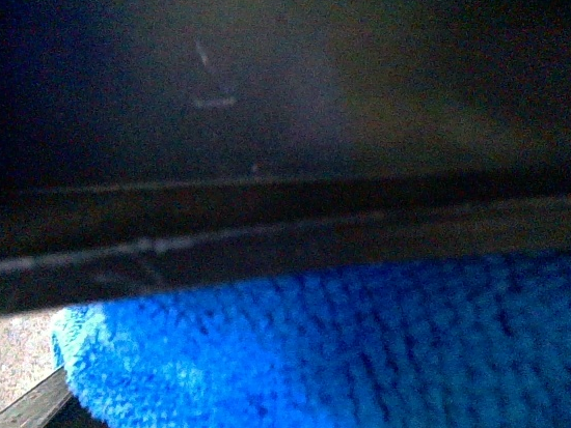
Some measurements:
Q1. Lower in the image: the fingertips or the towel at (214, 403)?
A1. the towel at (214, 403)

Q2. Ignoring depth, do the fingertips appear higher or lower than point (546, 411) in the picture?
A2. higher

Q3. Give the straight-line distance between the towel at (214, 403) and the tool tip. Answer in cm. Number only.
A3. 3.9

